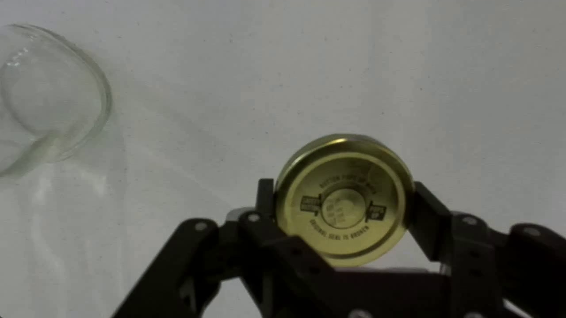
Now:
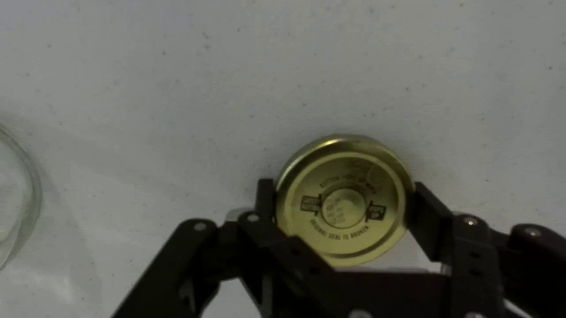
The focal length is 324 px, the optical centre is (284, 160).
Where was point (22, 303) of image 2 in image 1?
[67, 191]
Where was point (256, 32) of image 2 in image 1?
[262, 40]
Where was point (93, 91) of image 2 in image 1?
[159, 55]
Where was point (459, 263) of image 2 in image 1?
on the gripper
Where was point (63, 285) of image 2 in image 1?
[100, 182]
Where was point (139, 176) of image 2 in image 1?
[172, 113]
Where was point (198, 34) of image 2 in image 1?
[229, 34]
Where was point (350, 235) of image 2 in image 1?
moved
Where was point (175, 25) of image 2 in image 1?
[217, 27]
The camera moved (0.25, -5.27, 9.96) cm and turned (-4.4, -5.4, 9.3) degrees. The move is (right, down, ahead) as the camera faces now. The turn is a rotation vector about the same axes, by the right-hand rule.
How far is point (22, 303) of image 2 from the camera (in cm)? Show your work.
Same point in image 1: (67, 191)
Lens distortion: small
Corrected for the turn = (67, 191) rotated by (4.4, 5.4, -9.3) degrees = (115, 195)
Shift in y = 195 - 303 = -108 px
Pixels from centre = 195 - 160 = 35 px
Depth = (focal length * move down - pixels from centre * move ahead) / shift = (324 * (-5.27) - 35 * 9.96) / (-108) = (-1707.48 - 348.6) / (-108) = -2056.08 / (-108) = 19.0 cm
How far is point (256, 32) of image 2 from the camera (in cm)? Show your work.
Same point in image 1: (262, 40)
Lens distortion: small
Corrected for the turn = (262, 40) rotated by (4.4, 5.4, -9.3) degrees = (271, 14)
Shift in y = 14 - 32 = -18 px
Pixels from centre = 14 - 160 = -146 px
Depth = (focal length * move down - pixels from centre * move ahead) / shift = (324 * (-5.27) - (-146) * 9.96) / (-18) = (-1707.48 - (-1454.16)) / (-18) = -253.32 / (-18) = 14.1 cm
